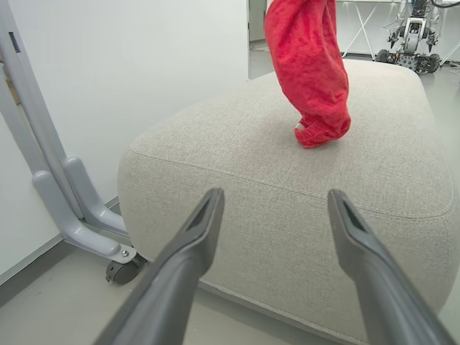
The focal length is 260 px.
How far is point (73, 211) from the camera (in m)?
0.62
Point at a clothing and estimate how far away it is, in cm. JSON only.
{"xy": [300, 19], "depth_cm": 28.2}
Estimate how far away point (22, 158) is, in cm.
50.5
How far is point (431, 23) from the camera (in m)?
2.34
